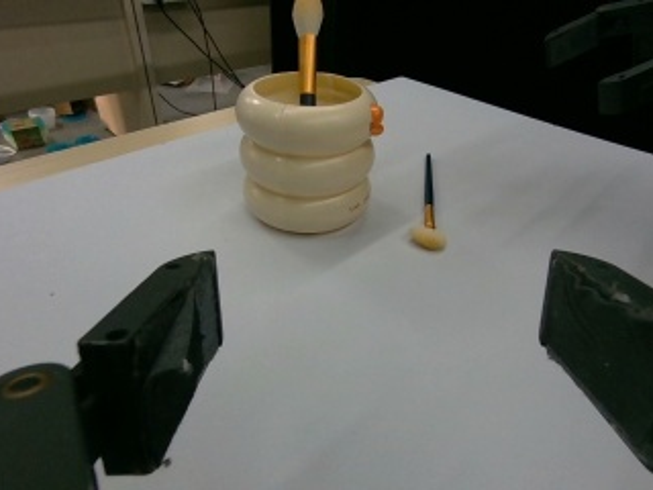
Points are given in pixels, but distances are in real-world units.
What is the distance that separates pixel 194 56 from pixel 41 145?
842 mm

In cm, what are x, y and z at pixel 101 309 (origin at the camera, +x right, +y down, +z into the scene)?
(-13.8, 3.9, 27.5)

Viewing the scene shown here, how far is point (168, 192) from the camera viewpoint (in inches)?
15.30

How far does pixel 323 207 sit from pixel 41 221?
22.0 cm

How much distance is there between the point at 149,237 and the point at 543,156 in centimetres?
40.5

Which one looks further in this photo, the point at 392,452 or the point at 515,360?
the point at 515,360

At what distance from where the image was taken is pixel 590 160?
1.541ft

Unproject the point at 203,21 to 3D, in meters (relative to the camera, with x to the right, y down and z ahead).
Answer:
(-0.456, -0.830, 1.650)

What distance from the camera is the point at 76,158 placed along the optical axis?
48.6cm

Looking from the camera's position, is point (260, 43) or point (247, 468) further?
point (260, 43)

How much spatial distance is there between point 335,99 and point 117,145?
29.6 centimetres

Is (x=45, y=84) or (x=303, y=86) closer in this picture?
(x=303, y=86)

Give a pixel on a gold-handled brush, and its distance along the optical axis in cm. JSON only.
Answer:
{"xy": [309, 50], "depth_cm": 33.6}

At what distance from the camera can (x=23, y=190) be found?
1.265 feet

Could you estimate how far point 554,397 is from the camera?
0.231 m

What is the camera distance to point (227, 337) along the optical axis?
26.0 cm

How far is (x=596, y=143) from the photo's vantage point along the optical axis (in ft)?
1.654

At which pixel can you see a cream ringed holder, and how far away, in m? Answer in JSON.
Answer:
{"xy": [309, 154], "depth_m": 0.298}

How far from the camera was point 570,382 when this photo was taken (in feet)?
0.786
